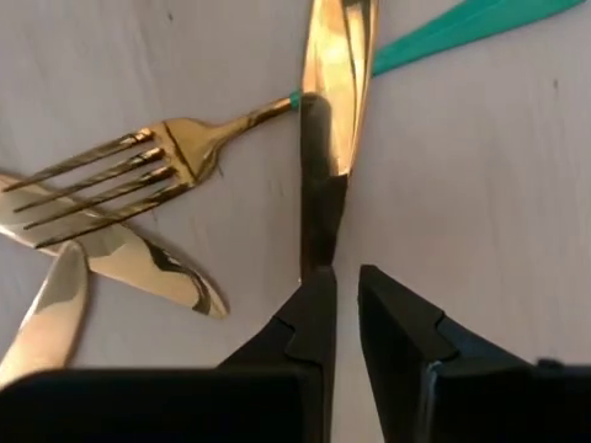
What's the 3D distance the gold knife blade seen at (x=333, y=86) to the fork seen at (x=188, y=144) in centimeters?

about 4.8 centimetres

Depth to the fork seen at (x=188, y=144), please. [centimeters]

about 12.7 centimetres

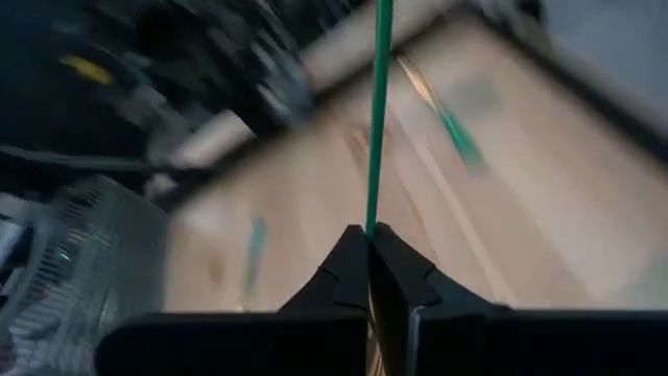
What's the 3D distance the point at (x=336, y=109) to the point at (x=193, y=219) in centimeters?

about 33.6 centimetres

Depth to the point at (x=644, y=92), please. [centimeters]

about 34.0 centimetres

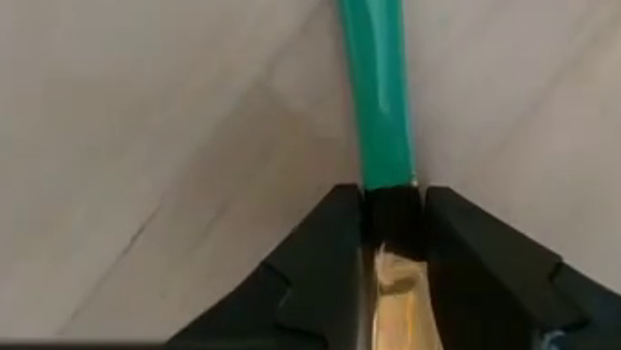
What's the 3D distance the point at (x=147, y=162) to the point at (x=308, y=193) in centimeters?

about 2.6 centimetres

Depth to the point at (x=147, y=162), please. [centimeters]

about 9.3 centimetres

